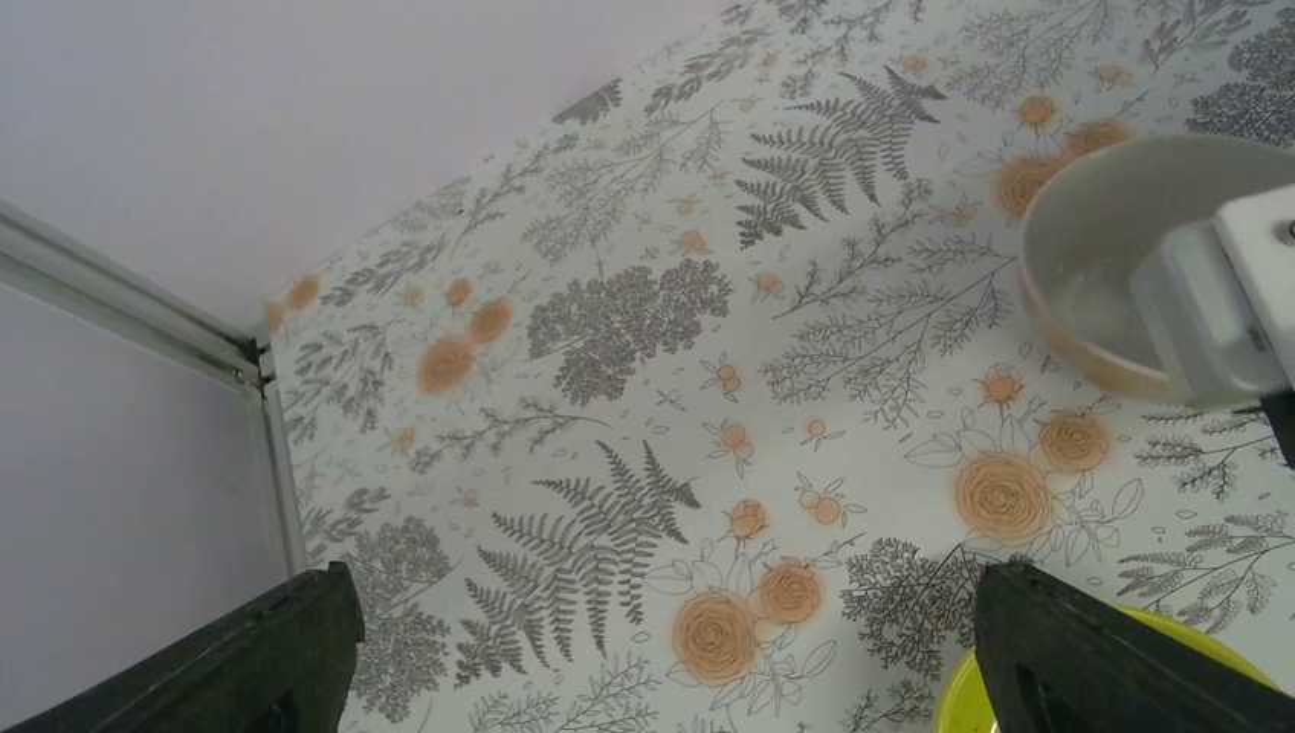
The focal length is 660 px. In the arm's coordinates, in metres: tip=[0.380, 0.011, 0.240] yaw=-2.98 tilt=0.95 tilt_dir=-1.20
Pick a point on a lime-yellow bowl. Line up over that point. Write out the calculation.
Lime-yellow bowl: pixel (964, 698)
Going straight down, the gripper lands at: (816, 674)
Gap right in the image ≈ 0.054 m
Gap up in the image ≈ -0.011 m
Image right, in the arm's axes = (cos(yaw), sin(yaw)) = (cos(-2.98), sin(-2.98)) = (-0.987, -0.161)
Image up, in the arm's axes = (-sin(yaw), cos(yaw)) = (0.161, -0.987)
Move = gap right · image right + gap up · image up = 0.054 · (-0.987, -0.161) + (-0.011) · (0.161, -0.987) = (-0.055, 0.002) m
Goal = tip + move = (0.380, 0.011) + (-0.055, 0.002) = (0.325, 0.013) m
Distance to move = √((-0.055)² + 0.002²) = 0.055 m
Lined up before the move (within 0.02 m)? 0.055 ≥ 0.02, so no
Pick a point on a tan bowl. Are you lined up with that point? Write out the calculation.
Tan bowl: pixel (1153, 184)
Going straight down, the gripper lands at: (816, 674)
Gap right in the image ≈ 0.171 m
Gap up in the image ≈ 0.187 m
Image right, in the arm's axes = (cos(yaw), sin(yaw)) = (cos(-2.98), sin(-2.98)) = (-0.987, -0.161)
Image up, in the arm's axes = (-sin(yaw), cos(yaw)) = (0.161, -0.987)
Move = gap right · image right + gap up · image up = 0.171 · (-0.987, -0.161) + 0.187 · (0.161, -0.987) = (-0.139, -0.212) m
Goal = tip + move = (0.380, 0.011) + (-0.139, -0.212) = (0.241, -0.201) m
Distance to move = √((-0.139)² + (-0.212)²) = 0.254 m
Lined up (within 0.02 m)? 0.254 ≥ 0.02, so no
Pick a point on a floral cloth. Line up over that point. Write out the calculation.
Floral cloth: pixel (689, 416)
Going straight down, the gripper lands at: (816, 674)
Gap right in the image ≈ -0.053 m
Gap up in the image ≈ 0.130 m
Image right, in the arm's axes = (cos(yaw), sin(yaw)) = (cos(-2.98), sin(-2.98)) = (-0.987, -0.161)
Image up, in the arm's axes = (-sin(yaw), cos(yaw)) = (0.161, -0.987)
Move = gap right · image right + gap up · image up = -0.053 · (-0.987, -0.161) + 0.130 · (0.161, -0.987) = (0.073, -0.120) m
Goal = tip + move = (0.380, 0.011) + (0.073, -0.120) = (0.453, -0.109) m
Distance to move = √(0.073² + (-0.120)²) = 0.140 m
Lined up before the move (within 0.02 m)? 0.140 ≥ 0.02, so no
